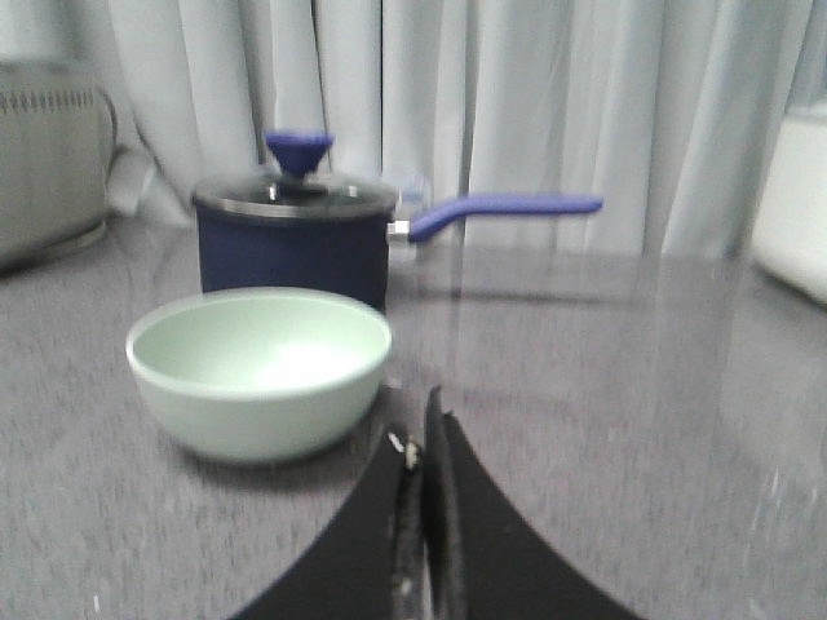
Suppose the round pale mint-green bowl located at (253, 375) gets bumped rightward in the photo. Does that move it toward the centre?
A) no B) yes
Answer: B)
If the saucepan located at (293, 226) were moved farther out on its current side of the gripper, which way would it go in the image, left or right?
A) right B) left
Answer: B)
